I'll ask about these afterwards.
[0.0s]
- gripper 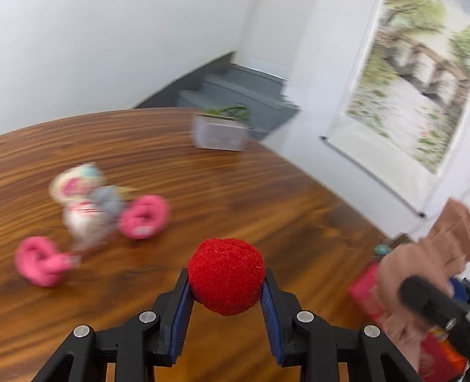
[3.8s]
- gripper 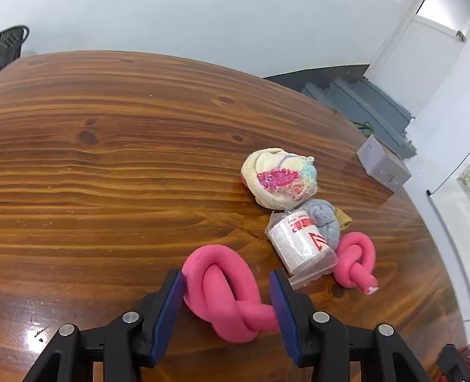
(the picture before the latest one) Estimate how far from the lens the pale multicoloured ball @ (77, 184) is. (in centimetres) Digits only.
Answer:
22.3
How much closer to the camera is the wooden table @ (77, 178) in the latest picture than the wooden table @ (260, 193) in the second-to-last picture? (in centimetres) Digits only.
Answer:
24.2
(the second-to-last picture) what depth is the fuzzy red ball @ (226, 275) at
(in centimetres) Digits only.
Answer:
9.9
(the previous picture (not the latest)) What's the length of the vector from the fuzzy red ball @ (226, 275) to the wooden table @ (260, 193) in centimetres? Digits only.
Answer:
30.0
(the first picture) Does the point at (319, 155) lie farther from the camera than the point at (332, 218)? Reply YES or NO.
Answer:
YES.
